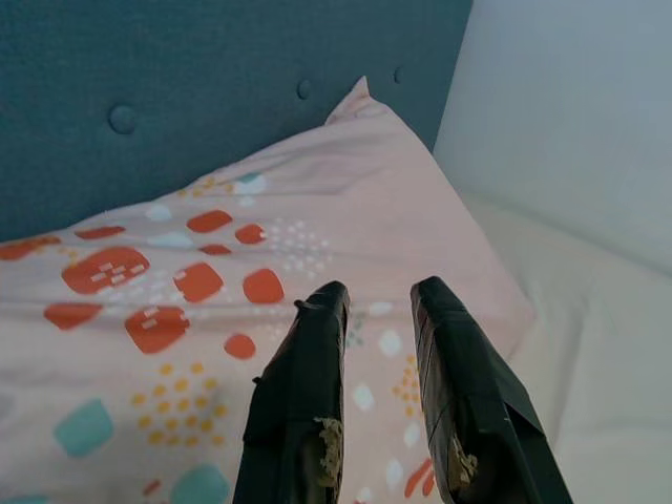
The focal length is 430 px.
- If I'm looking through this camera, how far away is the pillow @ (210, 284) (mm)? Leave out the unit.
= 297
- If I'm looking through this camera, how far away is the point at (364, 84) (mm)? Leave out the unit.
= 565
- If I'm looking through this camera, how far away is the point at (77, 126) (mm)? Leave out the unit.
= 311
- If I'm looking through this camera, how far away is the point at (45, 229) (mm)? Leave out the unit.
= 323
